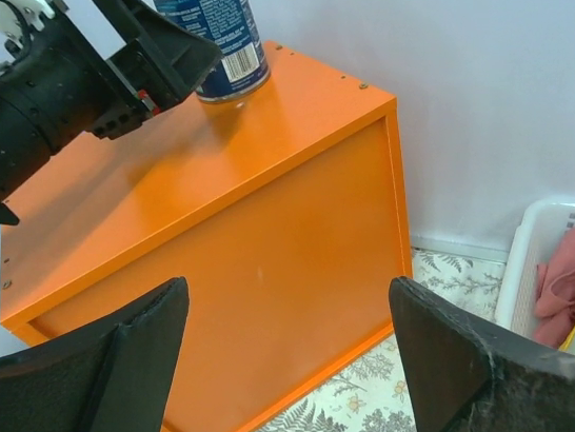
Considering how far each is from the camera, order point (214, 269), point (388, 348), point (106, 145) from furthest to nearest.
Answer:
1. point (388, 348)
2. point (106, 145)
3. point (214, 269)

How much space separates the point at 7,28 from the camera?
28.5cm

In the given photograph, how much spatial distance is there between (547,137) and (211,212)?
40.6cm

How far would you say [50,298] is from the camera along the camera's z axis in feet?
0.937

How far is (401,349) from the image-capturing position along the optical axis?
133 millimetres

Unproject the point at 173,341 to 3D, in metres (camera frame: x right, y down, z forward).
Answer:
(-0.036, 0.040, 0.128)

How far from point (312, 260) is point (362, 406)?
230 millimetres

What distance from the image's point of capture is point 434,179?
59.2 centimetres

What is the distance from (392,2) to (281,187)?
0.860 ft

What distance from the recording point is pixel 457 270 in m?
0.610

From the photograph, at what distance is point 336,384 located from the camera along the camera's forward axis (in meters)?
0.536

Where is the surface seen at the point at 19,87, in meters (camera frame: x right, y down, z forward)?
(-0.166, -0.079, 0.258)

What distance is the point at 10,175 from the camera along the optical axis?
0.252 m

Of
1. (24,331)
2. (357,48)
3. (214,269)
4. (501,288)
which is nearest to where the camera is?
(24,331)

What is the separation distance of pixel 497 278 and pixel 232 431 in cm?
42.1

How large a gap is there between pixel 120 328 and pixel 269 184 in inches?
9.63

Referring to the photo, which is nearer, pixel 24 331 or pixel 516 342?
pixel 516 342

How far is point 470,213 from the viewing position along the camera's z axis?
1.992 feet

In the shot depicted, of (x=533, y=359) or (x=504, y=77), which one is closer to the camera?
(x=533, y=359)

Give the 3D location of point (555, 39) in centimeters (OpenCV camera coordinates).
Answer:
(26.4, -17.4, 40.7)

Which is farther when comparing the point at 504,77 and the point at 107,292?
the point at 504,77

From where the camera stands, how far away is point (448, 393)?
0.309ft

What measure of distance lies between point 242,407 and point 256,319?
150 millimetres
